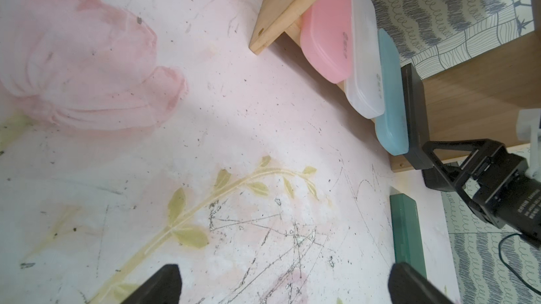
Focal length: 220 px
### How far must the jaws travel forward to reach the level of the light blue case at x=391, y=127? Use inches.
9.1 inches.

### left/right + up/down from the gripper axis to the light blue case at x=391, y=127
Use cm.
15.1 centimeters right, 2.7 centimeters down.

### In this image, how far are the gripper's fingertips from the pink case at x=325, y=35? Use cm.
22.5 centimeters.

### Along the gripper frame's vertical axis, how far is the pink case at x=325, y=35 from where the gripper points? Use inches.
3.3 inches up.

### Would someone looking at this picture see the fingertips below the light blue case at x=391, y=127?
Yes.

